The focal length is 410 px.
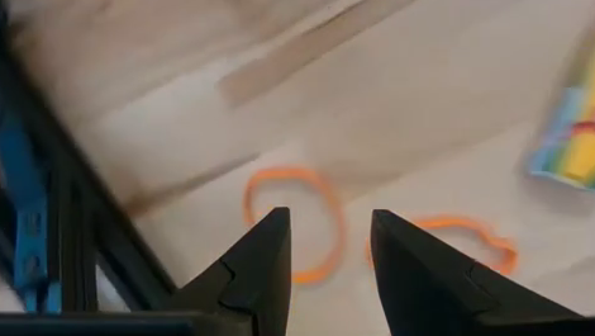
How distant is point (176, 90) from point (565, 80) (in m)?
0.191

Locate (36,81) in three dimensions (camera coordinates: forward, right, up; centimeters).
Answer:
(20.8, -13.6, 4.5)

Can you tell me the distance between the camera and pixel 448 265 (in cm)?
7.2

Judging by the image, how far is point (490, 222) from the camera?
222mm

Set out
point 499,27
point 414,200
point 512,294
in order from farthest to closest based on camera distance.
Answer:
1. point 414,200
2. point 499,27
3. point 512,294

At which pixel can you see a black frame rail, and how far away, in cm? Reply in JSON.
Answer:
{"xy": [48, 241], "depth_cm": 17.6}

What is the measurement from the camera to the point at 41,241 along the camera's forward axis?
17.6 centimetres

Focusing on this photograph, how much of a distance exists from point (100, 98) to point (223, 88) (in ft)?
0.214

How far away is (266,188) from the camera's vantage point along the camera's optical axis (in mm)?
221

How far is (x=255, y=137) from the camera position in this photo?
213 millimetres

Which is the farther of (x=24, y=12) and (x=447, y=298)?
(x=24, y=12)

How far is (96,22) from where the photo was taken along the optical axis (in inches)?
7.75

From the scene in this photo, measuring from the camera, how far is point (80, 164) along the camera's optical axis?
8.45 inches

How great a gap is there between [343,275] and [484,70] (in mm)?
132

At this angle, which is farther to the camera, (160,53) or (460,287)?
(160,53)

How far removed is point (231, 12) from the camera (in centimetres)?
19.3

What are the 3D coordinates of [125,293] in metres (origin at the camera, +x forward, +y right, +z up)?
(0.226, -0.095, -0.069)
